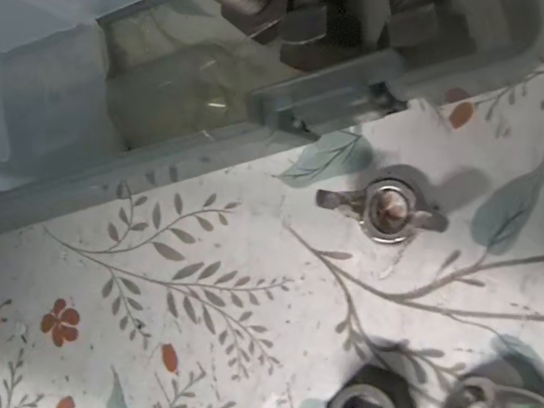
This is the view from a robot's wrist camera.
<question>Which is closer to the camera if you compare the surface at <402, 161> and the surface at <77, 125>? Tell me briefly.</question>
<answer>The surface at <402, 161> is closest.</answer>
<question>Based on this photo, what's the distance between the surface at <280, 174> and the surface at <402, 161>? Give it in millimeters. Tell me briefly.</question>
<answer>It's about 43mm.</answer>
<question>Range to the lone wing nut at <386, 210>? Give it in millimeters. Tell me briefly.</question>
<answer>173mm from the camera.</answer>
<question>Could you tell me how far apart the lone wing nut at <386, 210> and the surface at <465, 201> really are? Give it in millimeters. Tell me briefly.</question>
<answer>Approximately 26mm.</answer>
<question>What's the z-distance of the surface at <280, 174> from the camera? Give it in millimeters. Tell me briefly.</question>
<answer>190mm from the camera.</answer>
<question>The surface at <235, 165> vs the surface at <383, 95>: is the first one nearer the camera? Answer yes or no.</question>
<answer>no</answer>
